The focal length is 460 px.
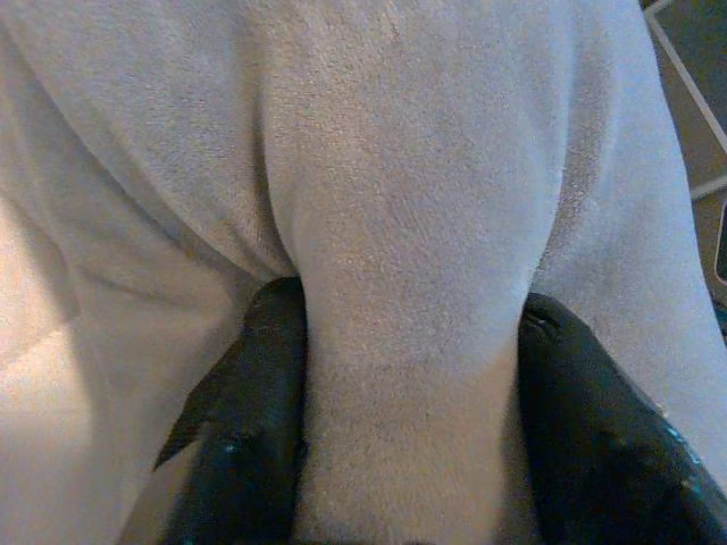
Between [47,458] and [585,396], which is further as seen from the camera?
[47,458]

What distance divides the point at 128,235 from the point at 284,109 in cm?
4.7

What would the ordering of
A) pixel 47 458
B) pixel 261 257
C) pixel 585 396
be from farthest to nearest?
pixel 47 458, pixel 261 257, pixel 585 396

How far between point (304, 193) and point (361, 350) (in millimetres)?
26

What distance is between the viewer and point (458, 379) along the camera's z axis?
70 millimetres

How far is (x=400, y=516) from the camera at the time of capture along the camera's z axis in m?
0.064

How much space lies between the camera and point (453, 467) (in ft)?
0.222

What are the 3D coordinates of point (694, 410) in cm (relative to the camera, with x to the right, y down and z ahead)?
(7.4, 3.1, 10.6)

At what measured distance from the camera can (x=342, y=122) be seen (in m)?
0.072

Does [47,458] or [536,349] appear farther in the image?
[47,458]

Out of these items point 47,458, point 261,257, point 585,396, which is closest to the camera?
point 585,396

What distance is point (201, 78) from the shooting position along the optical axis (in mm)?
78

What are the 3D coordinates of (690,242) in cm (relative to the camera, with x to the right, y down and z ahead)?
(7.7, -0.7, 11.0)

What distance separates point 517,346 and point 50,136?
96mm

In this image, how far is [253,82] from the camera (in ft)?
0.252

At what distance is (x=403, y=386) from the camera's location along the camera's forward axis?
0.069m

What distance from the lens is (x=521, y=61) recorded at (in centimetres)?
8.2

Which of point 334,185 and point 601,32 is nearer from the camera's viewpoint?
point 334,185

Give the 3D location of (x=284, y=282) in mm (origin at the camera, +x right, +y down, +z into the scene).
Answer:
(-15, 2, 84)

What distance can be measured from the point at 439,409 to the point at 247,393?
0.091ft

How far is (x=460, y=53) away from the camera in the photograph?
7.6 cm

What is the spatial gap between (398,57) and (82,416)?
0.354 feet
